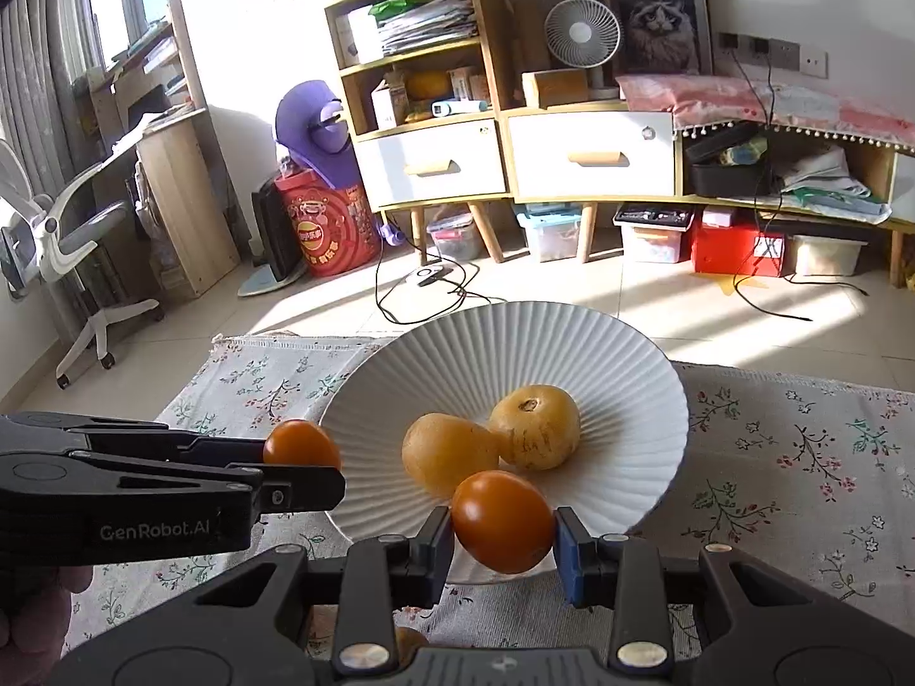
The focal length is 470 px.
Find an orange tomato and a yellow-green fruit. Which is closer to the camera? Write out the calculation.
Orange tomato: pixel (504, 523), depth ≈ 13.1 cm
Yellow-green fruit: pixel (536, 423), depth ≈ 24.1 cm
Comparison: 13.1 < 24.1
Closer to the camera: orange tomato
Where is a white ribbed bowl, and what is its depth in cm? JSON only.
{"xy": [459, 363], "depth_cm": 31.6}
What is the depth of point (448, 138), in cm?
94.8
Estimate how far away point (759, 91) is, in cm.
72.9
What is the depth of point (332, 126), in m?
1.010
